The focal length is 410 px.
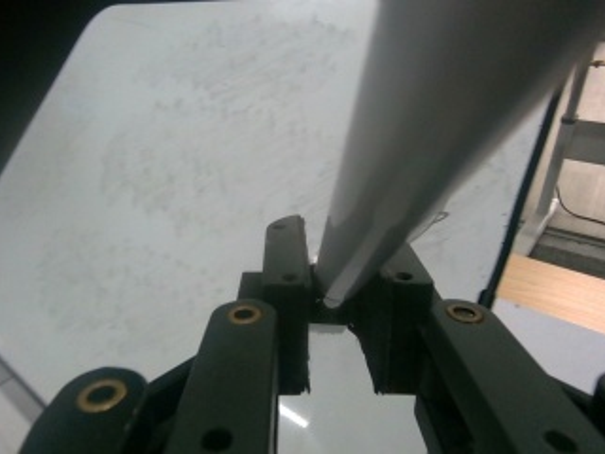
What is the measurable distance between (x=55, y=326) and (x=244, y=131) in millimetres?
172

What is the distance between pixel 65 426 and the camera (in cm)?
4.9

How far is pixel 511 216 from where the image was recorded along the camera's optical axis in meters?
0.16

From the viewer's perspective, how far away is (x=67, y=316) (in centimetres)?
25.4

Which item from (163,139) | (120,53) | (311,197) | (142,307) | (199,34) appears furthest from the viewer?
(120,53)

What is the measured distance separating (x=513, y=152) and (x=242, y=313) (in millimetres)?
147

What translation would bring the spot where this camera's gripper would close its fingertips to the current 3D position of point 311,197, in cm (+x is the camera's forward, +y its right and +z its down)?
(9.5, -0.2, -2.1)

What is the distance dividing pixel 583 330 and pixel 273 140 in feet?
0.86

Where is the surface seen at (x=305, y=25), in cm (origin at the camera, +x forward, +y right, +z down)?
(25.2, 0.2, -12.4)

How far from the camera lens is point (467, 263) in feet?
0.54

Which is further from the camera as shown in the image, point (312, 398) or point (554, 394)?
point (312, 398)

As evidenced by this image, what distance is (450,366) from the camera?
0.205ft

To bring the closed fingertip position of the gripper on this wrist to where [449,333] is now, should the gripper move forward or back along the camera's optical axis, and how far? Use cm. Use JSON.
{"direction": "back", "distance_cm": 4.6}

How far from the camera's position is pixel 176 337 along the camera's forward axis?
0.21m

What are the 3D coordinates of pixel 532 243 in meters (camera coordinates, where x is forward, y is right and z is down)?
(1.487, 0.822, 0.058)

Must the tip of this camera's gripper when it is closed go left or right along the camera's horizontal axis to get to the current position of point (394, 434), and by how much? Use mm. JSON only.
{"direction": "right", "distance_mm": 28}

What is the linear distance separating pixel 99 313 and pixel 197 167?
10.5cm

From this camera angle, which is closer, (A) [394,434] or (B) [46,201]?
(A) [394,434]

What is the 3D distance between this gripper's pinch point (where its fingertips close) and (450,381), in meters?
0.06

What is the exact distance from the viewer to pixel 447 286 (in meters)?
0.17

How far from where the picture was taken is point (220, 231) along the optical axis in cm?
22.4

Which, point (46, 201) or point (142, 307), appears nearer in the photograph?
point (142, 307)

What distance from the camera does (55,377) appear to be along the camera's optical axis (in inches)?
9.45

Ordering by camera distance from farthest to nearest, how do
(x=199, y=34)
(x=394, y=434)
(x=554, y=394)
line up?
(x=199, y=34) > (x=394, y=434) > (x=554, y=394)

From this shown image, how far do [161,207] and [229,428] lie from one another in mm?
221

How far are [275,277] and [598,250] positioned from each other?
168.7cm

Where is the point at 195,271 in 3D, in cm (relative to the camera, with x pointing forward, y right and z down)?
(22.2, -5.8, 2.4)
